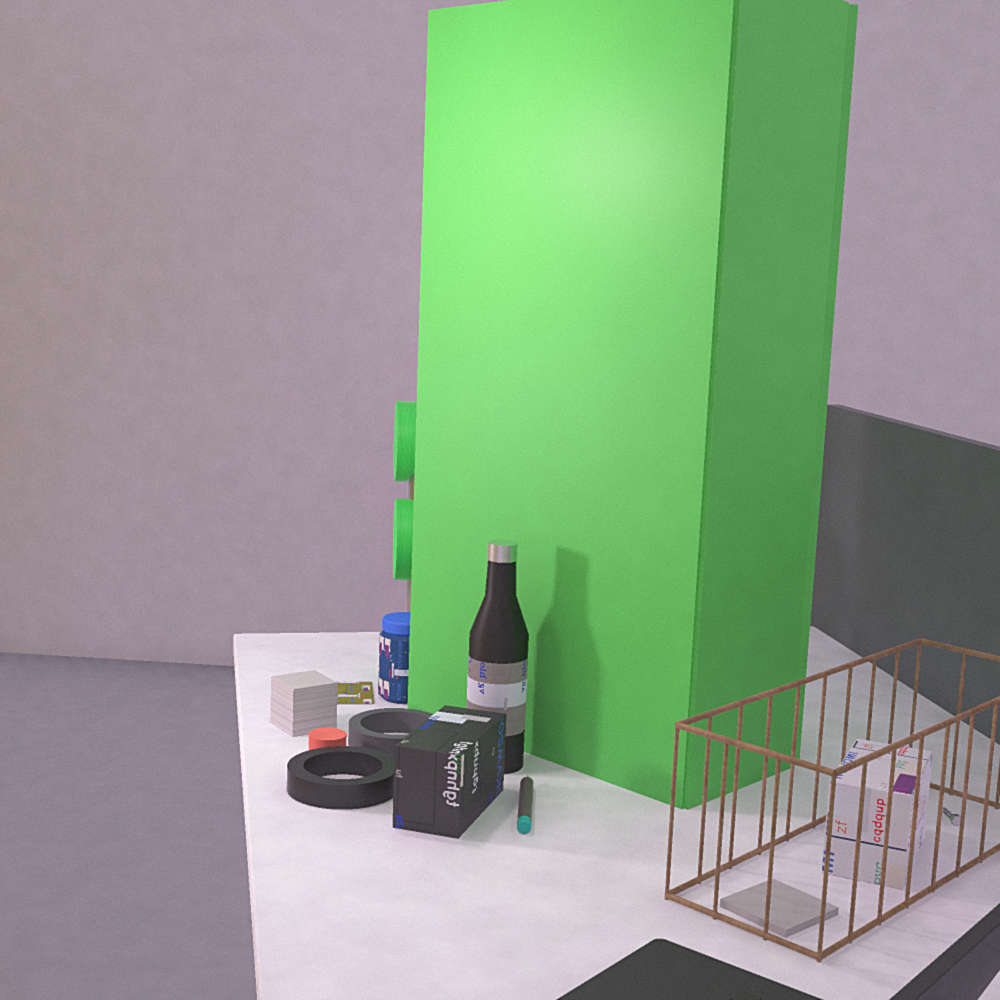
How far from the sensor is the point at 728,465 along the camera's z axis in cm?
135.1

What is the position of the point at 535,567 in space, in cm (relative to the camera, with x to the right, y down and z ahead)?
(3.6, 6.9, 149.1)

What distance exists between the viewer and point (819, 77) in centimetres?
136.4

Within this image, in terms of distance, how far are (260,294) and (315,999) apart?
12.941 feet

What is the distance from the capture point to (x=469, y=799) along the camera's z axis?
131.5 centimetres

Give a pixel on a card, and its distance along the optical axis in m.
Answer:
(355, 692), 1.705 m

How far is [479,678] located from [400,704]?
24.8cm

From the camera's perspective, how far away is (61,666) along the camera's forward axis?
16.076ft

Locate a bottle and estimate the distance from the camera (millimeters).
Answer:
(501,651), 1437 millimeters

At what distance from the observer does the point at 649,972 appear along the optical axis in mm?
1044

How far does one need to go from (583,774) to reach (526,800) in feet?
0.41

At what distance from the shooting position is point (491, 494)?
152.6cm

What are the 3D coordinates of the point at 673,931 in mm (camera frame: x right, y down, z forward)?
(135, 336, 1135)

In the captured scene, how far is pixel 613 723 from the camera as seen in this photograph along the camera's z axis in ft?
4.71

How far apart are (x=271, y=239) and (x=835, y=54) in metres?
3.54

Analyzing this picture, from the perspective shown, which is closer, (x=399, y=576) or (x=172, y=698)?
(x=399, y=576)

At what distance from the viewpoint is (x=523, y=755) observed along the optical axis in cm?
148.2

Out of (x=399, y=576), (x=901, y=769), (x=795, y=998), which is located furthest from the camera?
(x=399, y=576)

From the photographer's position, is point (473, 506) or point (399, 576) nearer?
point (473, 506)
